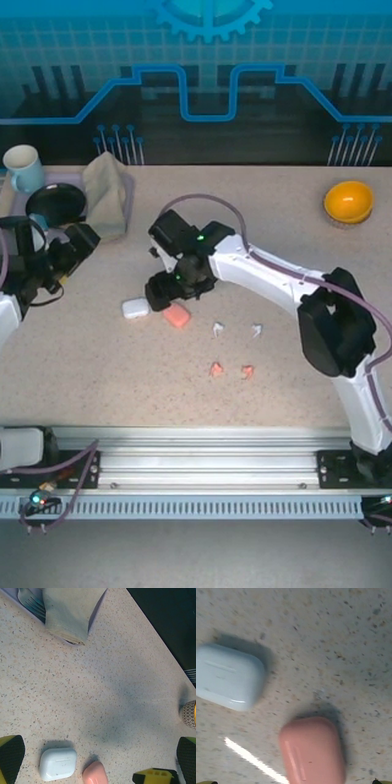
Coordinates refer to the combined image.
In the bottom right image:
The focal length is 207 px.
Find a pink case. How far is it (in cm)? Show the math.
Location: (312, 755)
Edges: (283, 763), (342, 749)
Span in pixels = sqrt((342 - 283)^2 + (763 - 749)^2) = 61 px
Physical span: about 4.5 cm
Depth = focal length * physical span / span in pixels = 207 * 4.5 / 61 = 15.3 cm
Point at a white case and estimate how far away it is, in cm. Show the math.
Location: (227, 677)
Edges: (217, 703), (235, 649)
Span in pixels = sqrt((235 - 217)^2 + (703 - 649)^2) = 57 px
Physical span: about 4.3 cm
Depth = focal length * physical span / span in pixels = 207 * 4.3 / 57 = 15.6 cm
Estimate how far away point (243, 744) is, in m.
0.18
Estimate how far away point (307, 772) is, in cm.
15.1
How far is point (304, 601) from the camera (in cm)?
15.3
